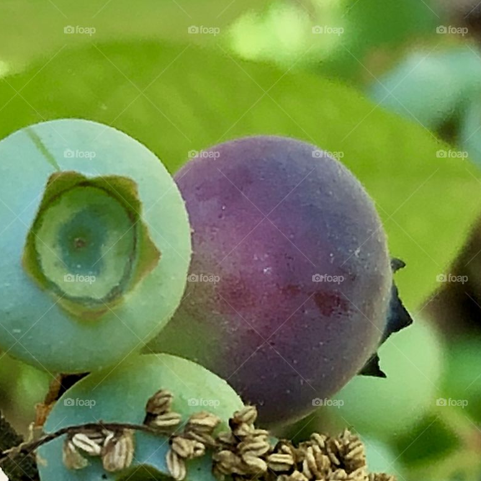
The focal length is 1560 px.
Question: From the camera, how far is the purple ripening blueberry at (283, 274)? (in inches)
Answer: About 3.1 inches

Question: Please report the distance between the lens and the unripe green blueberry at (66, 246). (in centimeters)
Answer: About 6.6 centimeters

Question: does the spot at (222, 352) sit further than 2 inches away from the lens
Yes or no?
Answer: Yes

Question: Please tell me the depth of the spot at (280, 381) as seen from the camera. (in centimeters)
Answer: About 7.8 centimeters

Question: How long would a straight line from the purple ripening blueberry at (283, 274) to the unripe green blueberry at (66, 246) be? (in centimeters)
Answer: About 1.5 centimeters

